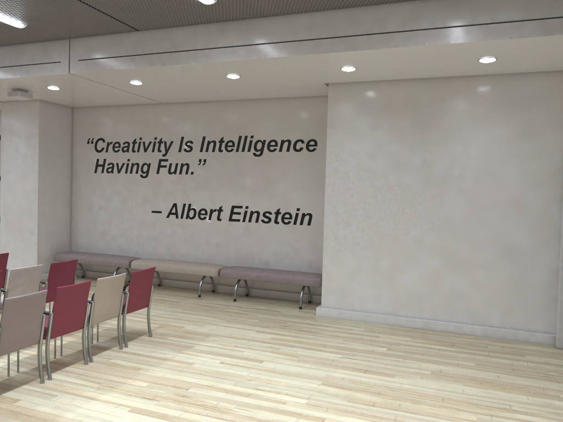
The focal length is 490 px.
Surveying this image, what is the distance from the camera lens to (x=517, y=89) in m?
6.39

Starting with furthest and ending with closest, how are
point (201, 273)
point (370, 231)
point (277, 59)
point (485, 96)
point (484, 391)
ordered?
point (201, 273) > point (370, 231) > point (485, 96) > point (277, 59) > point (484, 391)

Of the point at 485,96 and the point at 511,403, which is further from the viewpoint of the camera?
the point at 485,96

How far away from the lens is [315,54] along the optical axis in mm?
5789

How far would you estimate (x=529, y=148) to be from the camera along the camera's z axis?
6.36 m

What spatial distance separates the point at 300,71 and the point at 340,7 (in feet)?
3.79

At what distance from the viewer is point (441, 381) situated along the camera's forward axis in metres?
4.90

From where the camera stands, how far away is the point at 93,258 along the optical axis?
9323mm

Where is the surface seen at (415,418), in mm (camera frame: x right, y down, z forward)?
(1116, 1724, 4048)

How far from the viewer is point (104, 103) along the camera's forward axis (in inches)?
373

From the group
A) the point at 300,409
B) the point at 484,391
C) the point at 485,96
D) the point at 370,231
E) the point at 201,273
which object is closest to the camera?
the point at 300,409

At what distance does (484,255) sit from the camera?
6578mm

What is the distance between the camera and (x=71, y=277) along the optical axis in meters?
6.43

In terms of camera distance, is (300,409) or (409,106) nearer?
(300,409)

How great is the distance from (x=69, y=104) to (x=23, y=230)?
265 cm

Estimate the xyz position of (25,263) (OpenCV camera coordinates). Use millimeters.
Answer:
(-5037, 1022, 9575)

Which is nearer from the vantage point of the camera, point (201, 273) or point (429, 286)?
point (429, 286)

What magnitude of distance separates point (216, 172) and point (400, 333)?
14.4ft

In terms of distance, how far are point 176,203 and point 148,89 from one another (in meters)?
2.24

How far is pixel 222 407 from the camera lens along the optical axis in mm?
4144

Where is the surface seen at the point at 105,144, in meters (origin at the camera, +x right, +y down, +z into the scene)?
(-3.57, -1.36, 9.87)

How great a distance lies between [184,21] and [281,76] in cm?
151

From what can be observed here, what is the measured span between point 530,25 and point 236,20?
3355 mm
